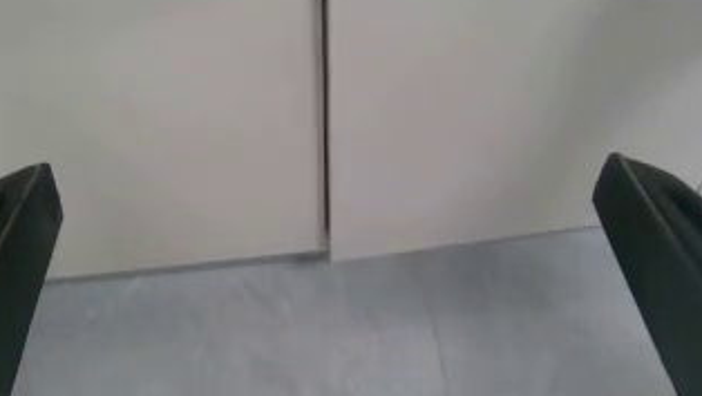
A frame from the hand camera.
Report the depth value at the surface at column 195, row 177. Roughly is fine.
68 centimetres
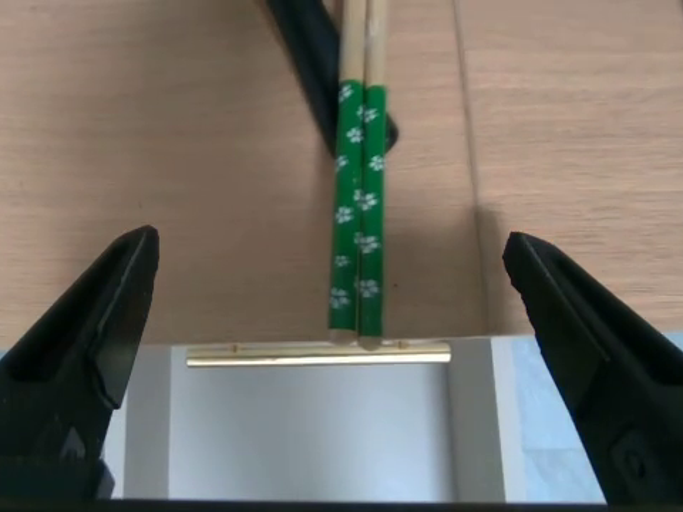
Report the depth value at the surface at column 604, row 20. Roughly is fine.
20 centimetres
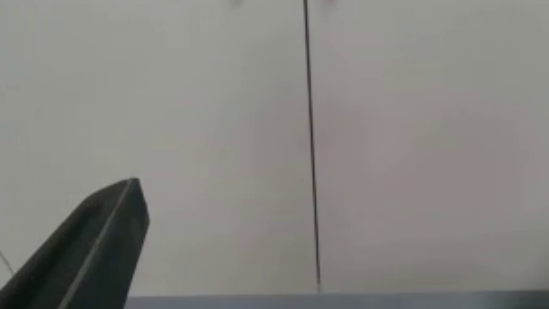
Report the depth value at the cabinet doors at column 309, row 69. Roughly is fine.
58 centimetres
